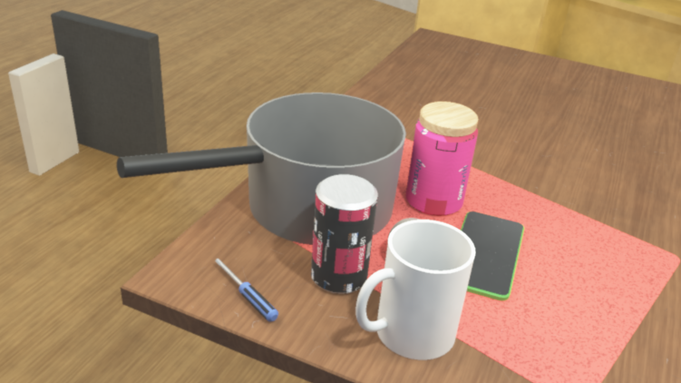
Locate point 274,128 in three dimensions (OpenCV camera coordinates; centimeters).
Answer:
(-9.1, -8.6, 91.9)

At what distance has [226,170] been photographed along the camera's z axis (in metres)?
2.417

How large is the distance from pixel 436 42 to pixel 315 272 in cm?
85.6

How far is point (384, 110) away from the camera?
899 mm

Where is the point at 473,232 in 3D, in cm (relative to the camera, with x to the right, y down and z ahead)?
(17.1, 5.3, 85.9)

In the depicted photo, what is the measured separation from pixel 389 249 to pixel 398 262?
0.020m

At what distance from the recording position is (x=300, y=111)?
93.2 centimetres

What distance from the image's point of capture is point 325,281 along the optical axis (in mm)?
746

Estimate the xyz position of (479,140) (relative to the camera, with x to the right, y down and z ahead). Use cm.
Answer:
(22.6, -8.3, 109.3)

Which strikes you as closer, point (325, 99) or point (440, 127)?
point (440, 127)

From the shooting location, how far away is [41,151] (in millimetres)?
2271

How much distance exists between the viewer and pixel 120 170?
69.4 cm

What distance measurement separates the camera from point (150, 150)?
7.703 feet

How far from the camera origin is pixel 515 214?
91.6cm

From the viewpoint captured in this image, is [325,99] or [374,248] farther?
[325,99]

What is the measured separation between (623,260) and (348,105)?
41.1 cm

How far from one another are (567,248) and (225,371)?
3.389 ft

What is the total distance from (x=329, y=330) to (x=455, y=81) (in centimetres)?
72.4

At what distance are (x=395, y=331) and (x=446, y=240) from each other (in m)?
0.106

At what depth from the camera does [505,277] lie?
0.788m
